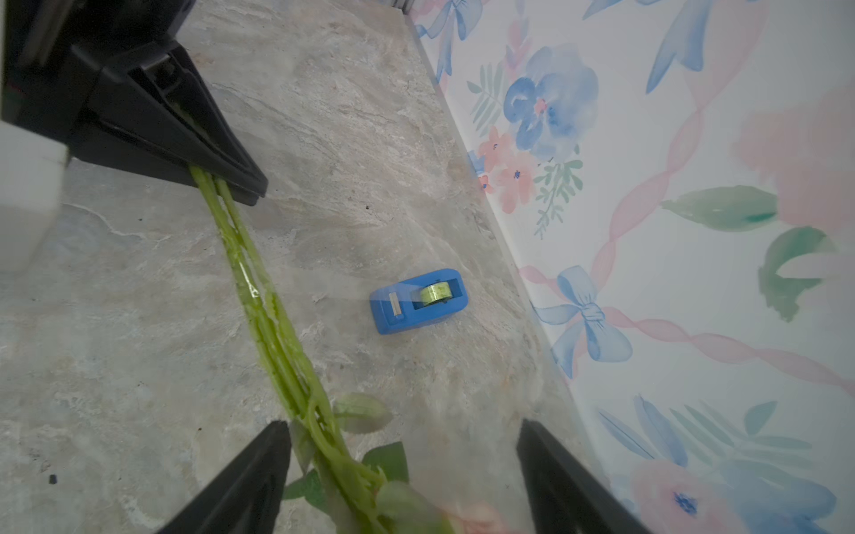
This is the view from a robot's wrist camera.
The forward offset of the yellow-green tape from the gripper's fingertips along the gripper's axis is 9.7 inches.
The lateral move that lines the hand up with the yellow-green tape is 1.1 inches to the right.
